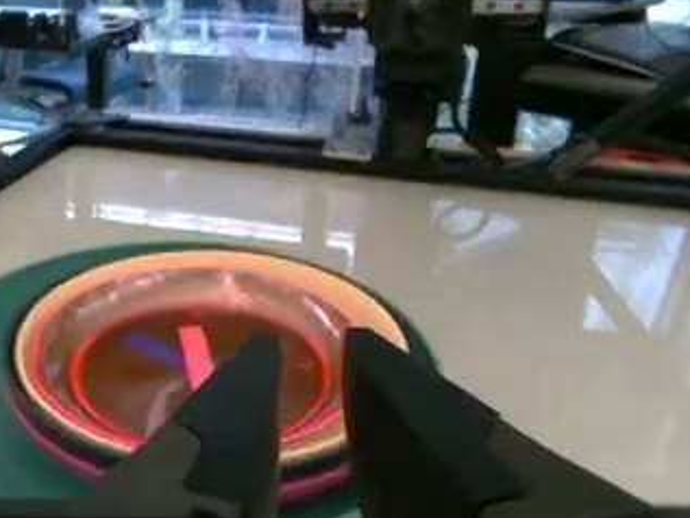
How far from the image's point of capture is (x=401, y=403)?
0.265 ft

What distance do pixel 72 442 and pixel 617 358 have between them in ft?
1.109

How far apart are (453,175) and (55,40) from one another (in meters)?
1.607

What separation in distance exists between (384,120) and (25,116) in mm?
2812

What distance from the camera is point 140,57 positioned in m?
2.683

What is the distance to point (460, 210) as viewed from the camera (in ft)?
2.213

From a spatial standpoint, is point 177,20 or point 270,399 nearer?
point 270,399

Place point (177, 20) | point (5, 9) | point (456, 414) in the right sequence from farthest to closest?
1. point (177, 20)
2. point (5, 9)
3. point (456, 414)

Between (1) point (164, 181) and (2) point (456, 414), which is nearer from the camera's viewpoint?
(2) point (456, 414)

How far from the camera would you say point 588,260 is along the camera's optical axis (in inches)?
23.56

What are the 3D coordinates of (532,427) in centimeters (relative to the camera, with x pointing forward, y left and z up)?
(38.8, -9.5, -8.8)

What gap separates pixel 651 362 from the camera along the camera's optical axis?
1.523ft

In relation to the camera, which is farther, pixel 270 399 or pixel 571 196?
pixel 571 196

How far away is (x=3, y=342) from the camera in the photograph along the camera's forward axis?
32.9cm

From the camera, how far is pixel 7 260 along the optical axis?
0.488 metres

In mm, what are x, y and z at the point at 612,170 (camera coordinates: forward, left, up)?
(767, -271, 92)

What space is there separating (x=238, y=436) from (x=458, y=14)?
50.8 cm

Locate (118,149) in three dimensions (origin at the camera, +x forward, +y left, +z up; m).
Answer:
(0.745, 0.249, 0.121)

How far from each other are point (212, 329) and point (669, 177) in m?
0.573

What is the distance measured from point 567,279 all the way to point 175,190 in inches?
13.67

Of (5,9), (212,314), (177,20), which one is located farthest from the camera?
(177,20)

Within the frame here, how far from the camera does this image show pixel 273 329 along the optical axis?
38.5 cm

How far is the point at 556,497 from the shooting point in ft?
0.206
